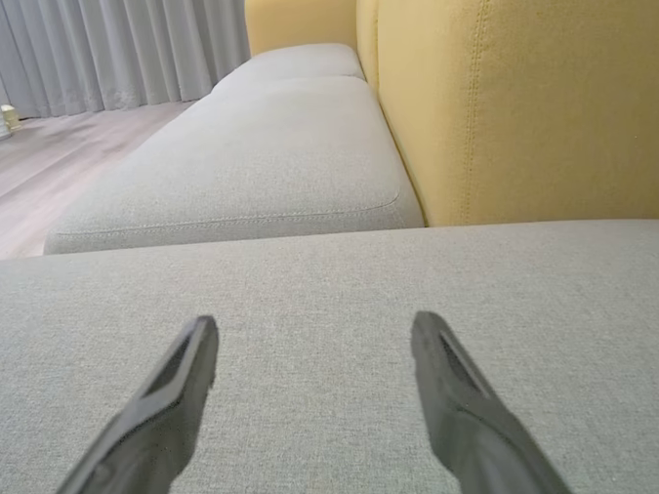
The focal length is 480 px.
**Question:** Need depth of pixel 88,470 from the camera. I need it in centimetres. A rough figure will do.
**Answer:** Around 7 centimetres

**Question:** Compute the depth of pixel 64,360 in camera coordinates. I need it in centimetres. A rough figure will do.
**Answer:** Around 32 centimetres

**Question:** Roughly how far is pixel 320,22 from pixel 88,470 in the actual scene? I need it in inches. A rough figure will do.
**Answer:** Around 116 inches

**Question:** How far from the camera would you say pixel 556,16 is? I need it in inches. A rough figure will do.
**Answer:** Around 20 inches

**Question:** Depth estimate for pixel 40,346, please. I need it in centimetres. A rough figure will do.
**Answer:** Around 33 centimetres

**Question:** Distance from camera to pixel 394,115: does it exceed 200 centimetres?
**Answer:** No

